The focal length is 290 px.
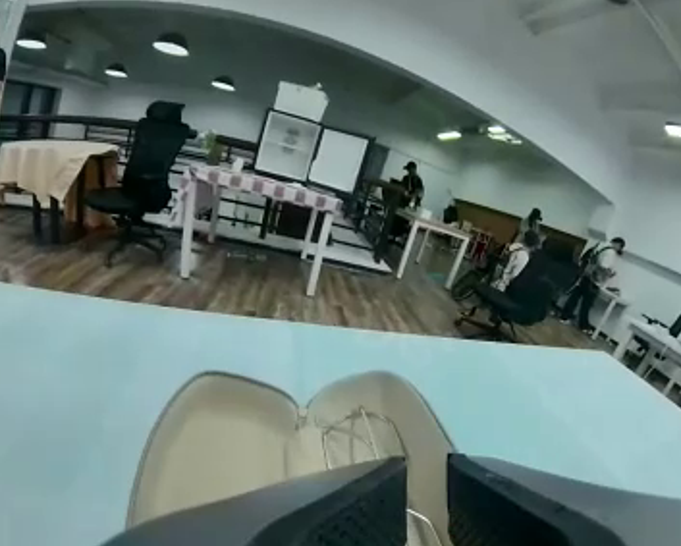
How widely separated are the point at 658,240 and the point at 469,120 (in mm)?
3856

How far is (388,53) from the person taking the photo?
255.8 centimetres

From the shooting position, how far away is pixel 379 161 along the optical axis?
17.706ft

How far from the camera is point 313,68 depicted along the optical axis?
5285 mm

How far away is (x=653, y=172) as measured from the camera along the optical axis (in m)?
2.78

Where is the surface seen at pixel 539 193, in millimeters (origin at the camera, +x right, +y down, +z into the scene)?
(3719, -1679, 4756)

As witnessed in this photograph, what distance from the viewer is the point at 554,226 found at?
477.8cm

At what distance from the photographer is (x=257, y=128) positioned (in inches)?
223.16

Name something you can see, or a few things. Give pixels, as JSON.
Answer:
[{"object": "wire glasses", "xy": [355, 436]}, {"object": "open glasses case", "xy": [215, 444]}]

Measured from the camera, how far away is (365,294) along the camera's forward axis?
2512mm

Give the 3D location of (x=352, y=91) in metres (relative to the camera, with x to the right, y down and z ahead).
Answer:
(0.074, -3.349, 5.129)

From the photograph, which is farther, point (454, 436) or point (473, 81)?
point (473, 81)

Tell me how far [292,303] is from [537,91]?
3619 millimetres

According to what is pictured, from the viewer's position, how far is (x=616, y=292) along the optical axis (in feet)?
10.48

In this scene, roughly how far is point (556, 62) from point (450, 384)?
4.35 m

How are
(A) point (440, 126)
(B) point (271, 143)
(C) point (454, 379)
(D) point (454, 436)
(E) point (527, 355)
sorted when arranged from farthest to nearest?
1. (A) point (440, 126)
2. (B) point (271, 143)
3. (E) point (527, 355)
4. (C) point (454, 379)
5. (D) point (454, 436)

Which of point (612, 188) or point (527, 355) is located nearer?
point (527, 355)

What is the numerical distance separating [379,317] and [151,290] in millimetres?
1526
